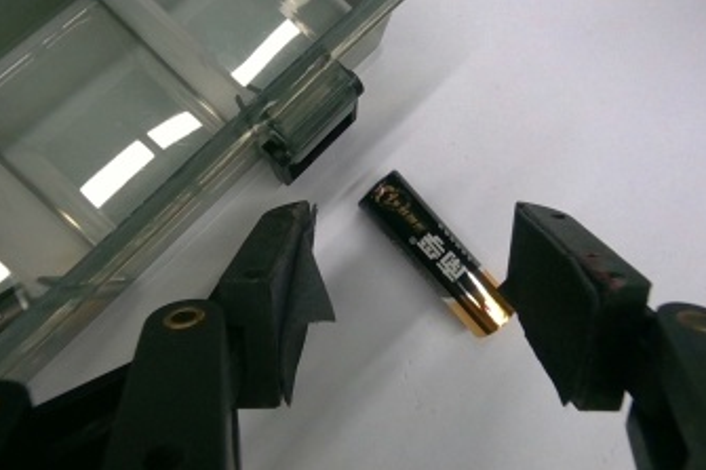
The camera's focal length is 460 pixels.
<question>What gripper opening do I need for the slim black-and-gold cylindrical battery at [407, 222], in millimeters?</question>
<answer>11</answer>
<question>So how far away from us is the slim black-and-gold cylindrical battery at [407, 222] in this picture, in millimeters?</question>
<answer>116</answer>
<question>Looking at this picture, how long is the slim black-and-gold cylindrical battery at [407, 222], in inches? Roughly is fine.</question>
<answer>2</answer>
